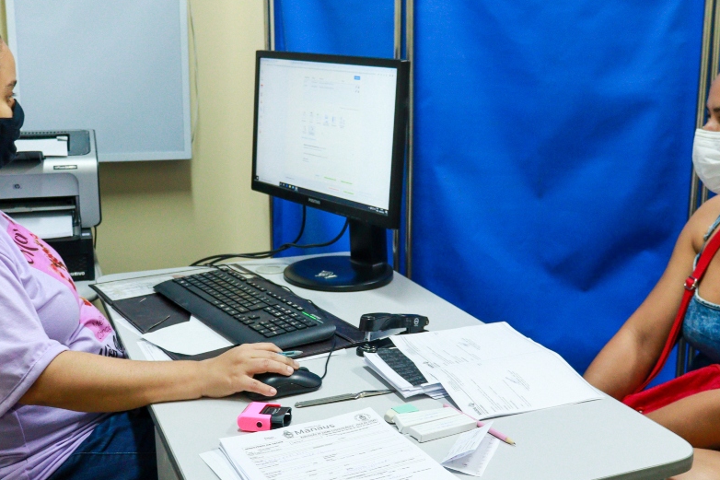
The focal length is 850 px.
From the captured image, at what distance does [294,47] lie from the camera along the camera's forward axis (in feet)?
7.97

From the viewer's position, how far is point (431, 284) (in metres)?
2.20

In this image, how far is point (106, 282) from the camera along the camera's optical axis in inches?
77.7

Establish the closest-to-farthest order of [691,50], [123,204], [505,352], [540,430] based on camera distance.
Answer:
[540,430] → [505,352] → [691,50] → [123,204]

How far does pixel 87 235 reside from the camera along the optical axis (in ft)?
6.83

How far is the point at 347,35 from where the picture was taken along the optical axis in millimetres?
2268

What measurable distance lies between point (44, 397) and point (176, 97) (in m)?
1.48

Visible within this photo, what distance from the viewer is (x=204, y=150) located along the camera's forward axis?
2.70 m

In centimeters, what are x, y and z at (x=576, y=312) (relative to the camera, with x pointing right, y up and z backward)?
(55, -19, -215)

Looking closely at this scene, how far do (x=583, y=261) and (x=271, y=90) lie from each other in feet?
2.90

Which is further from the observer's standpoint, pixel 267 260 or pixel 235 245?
pixel 235 245

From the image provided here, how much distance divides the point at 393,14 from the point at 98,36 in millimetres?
918

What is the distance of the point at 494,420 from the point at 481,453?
0.12 m

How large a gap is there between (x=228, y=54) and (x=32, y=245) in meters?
1.29

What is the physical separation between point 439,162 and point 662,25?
0.61 meters

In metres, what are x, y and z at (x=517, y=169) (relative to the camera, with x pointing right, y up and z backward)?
(0.39, 0.17, -2.07)

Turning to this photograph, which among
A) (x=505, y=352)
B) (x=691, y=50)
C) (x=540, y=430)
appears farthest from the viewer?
(x=691, y=50)

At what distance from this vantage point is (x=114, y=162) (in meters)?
2.61

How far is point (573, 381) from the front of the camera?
4.45 ft

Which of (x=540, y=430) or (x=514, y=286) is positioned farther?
(x=514, y=286)

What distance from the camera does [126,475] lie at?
145 cm

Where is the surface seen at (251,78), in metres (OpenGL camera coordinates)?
(-0.34, 0.51, -2.70)
